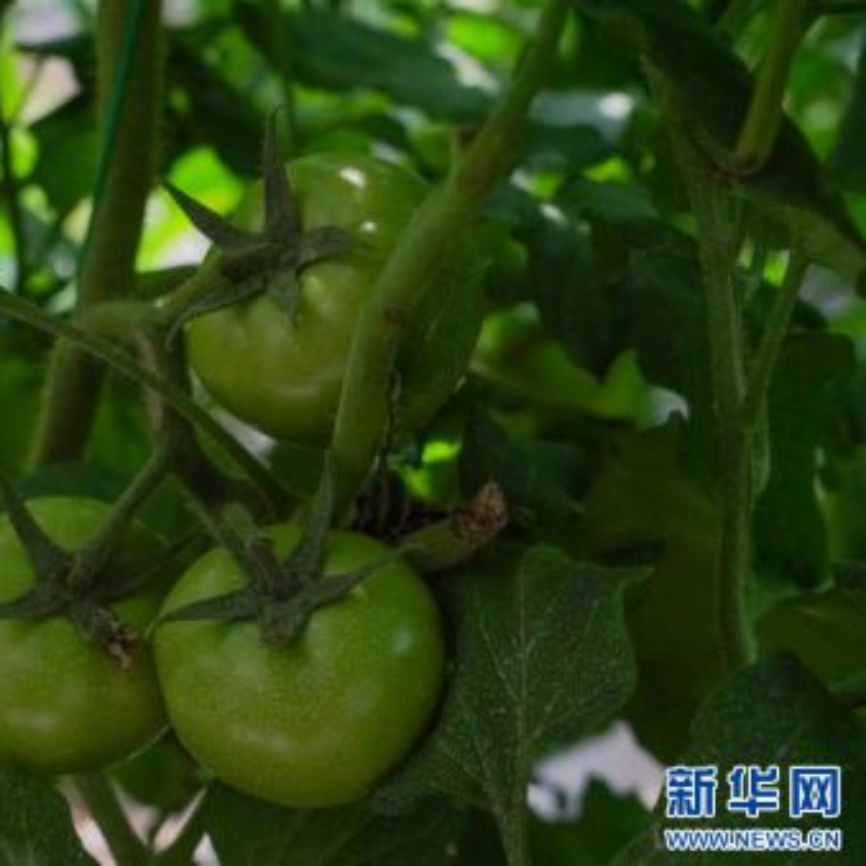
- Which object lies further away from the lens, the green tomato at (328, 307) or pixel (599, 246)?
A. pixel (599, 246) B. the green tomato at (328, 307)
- A
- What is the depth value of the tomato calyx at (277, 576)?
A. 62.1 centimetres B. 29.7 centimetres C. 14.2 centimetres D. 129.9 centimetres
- A
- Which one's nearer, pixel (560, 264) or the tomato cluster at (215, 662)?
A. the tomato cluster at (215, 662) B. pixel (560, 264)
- A
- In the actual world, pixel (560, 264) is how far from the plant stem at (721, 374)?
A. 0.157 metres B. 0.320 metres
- A
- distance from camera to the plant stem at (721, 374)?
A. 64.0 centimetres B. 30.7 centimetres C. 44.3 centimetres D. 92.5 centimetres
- A
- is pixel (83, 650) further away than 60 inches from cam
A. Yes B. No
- B
